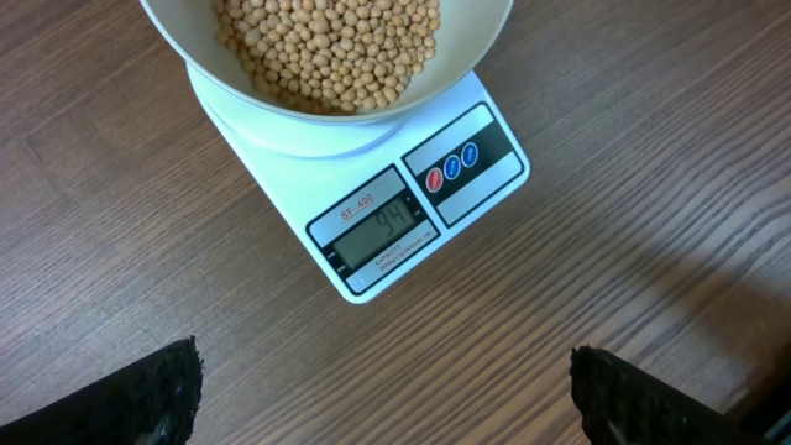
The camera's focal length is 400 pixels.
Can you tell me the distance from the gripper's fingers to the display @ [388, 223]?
The fingertips are 161 mm from the display @ [388, 223].
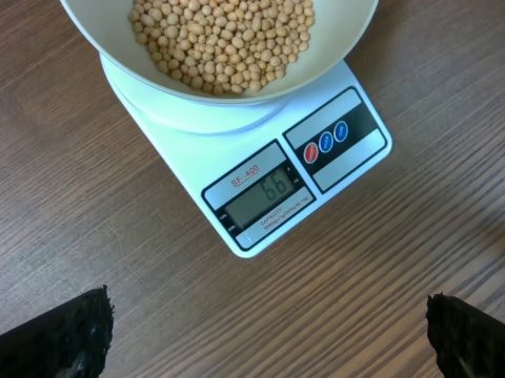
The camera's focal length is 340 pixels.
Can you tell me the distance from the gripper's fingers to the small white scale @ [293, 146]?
The fingertips are 170 mm from the small white scale @ [293, 146].
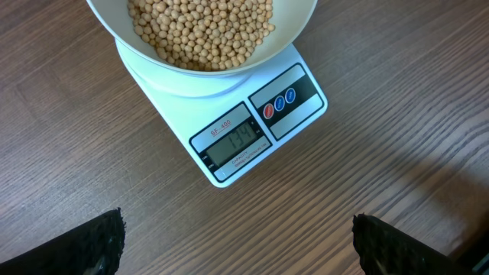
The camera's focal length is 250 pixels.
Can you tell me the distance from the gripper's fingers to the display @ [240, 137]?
The fingertips are 161 mm from the display @ [240, 137].
